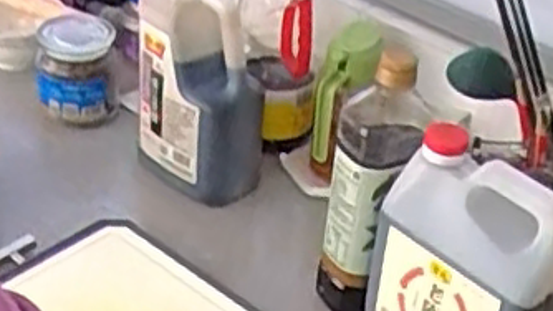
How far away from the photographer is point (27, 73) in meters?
1.206

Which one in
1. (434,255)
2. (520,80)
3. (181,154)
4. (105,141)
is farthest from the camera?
(105,141)

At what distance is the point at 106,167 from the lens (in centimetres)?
113.8

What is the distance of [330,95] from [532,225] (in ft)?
1.147

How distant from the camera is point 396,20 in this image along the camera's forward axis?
3.588ft

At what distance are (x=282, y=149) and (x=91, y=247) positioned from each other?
25.8 centimetres

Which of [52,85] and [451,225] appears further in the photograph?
[52,85]

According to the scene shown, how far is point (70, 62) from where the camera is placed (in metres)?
1.088

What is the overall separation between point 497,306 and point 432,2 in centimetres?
40.5

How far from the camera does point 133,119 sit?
1125 millimetres

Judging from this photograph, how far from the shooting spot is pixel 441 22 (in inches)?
41.03

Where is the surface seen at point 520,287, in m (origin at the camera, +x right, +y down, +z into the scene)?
(0.196, 0.106, 0.758)

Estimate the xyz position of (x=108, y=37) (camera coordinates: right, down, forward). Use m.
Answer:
(-0.197, -0.139, 1.130)

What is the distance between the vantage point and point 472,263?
0.778 meters

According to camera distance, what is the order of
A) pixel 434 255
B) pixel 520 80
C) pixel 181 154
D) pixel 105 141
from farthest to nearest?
pixel 105 141, pixel 181 154, pixel 520 80, pixel 434 255

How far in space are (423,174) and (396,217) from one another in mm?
53

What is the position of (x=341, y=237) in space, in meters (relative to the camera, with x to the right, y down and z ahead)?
(0.060, 0.075, 0.875)

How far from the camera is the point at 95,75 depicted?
1.108m

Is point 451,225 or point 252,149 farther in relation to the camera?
point 252,149

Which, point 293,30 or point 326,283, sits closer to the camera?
point 326,283

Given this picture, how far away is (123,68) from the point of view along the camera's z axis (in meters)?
1.249

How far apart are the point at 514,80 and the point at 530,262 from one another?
0.206m

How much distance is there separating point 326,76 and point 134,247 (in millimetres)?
273
